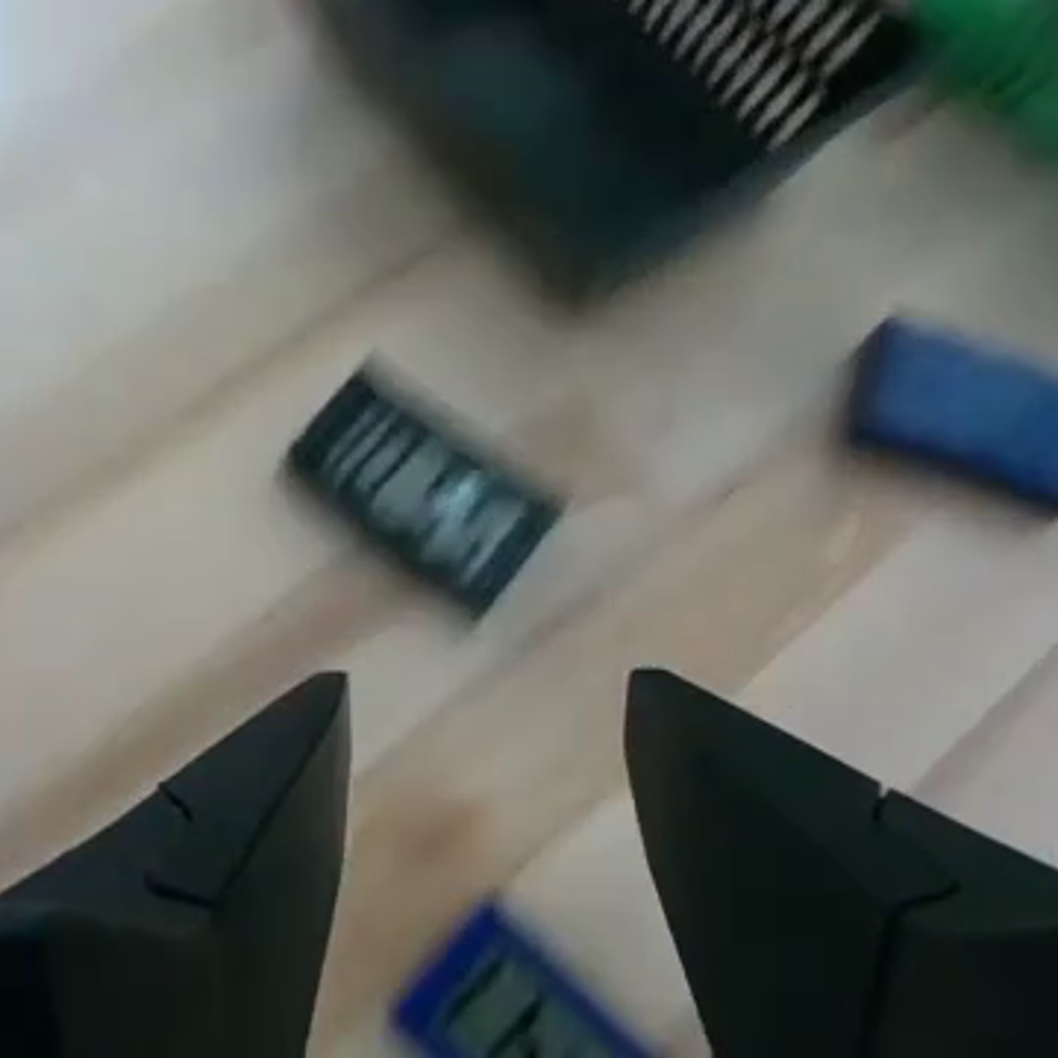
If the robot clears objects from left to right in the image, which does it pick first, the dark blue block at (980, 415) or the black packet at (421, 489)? the black packet
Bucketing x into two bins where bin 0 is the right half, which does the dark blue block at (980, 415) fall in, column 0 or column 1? column 0
